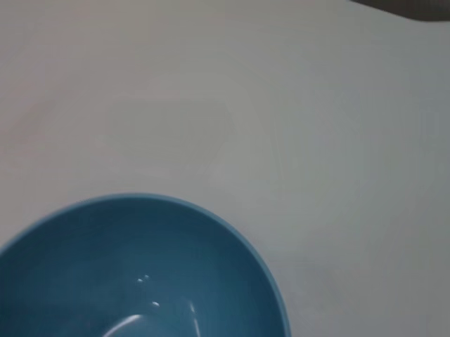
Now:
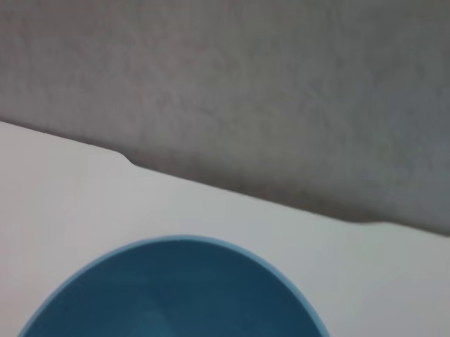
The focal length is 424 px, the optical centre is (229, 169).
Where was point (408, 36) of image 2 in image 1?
out of view
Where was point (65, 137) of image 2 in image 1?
out of view
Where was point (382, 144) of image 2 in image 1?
out of view
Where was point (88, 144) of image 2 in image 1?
out of view
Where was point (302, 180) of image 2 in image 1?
out of view
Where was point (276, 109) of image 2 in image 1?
out of view
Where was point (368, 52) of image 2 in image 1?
out of view
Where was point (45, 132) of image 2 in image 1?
out of view
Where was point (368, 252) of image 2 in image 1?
[428, 55]
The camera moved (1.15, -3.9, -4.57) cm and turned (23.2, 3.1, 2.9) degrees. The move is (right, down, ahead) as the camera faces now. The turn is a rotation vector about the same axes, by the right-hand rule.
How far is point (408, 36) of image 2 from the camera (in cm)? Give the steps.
Match in image 1: out of view, so can't triangulate
Depth: about 44.2 cm
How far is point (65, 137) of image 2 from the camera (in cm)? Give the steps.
Match in image 1: out of view, so can't triangulate
Depth: about 71.7 cm
